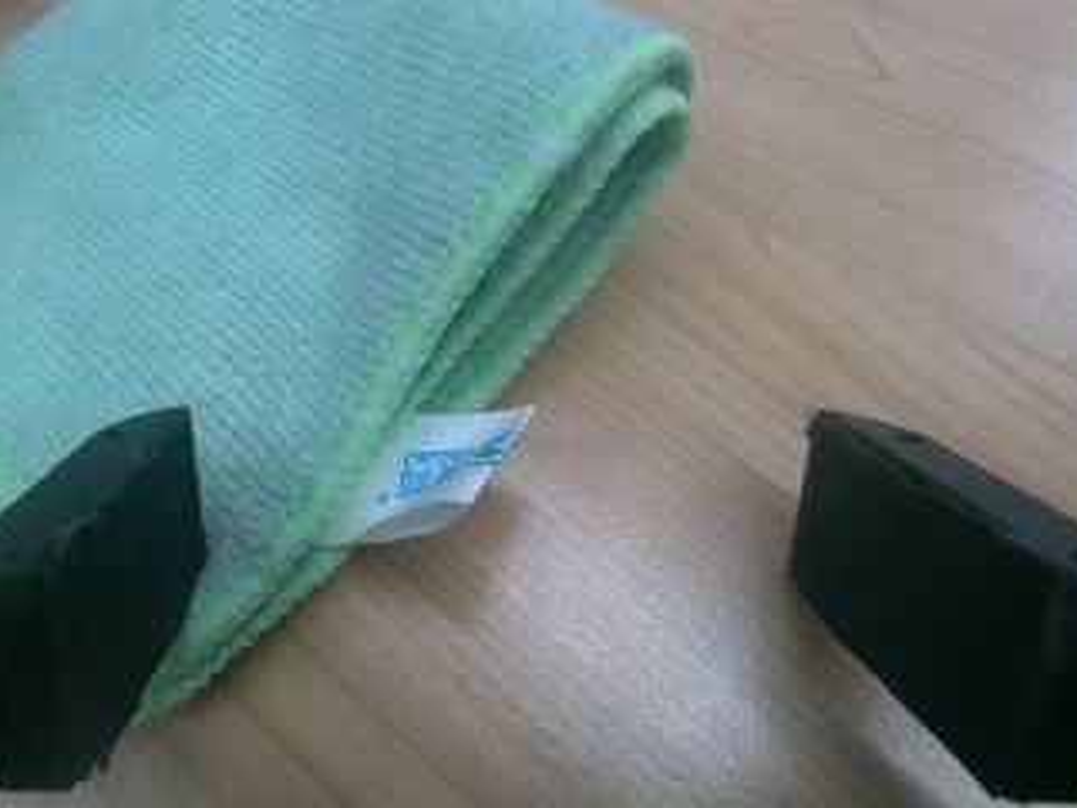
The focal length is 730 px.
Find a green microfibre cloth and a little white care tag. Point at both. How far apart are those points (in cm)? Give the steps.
Green microfibre cloth: pixel (277, 210), depth ≈ 10.0 cm
Little white care tag: pixel (432, 469), depth ≈ 8.8 cm
Difference in the image plane ≈ 4.0 cm
Depth difference = 10.0 − 8.8 = 1.2 cm
Total distance = √(difference in the image plane² + depth difference²) = √(4.0² + 1.2²) = 4.2 cm
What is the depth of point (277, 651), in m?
0.102
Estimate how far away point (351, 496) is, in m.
0.087
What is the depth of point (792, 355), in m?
0.116
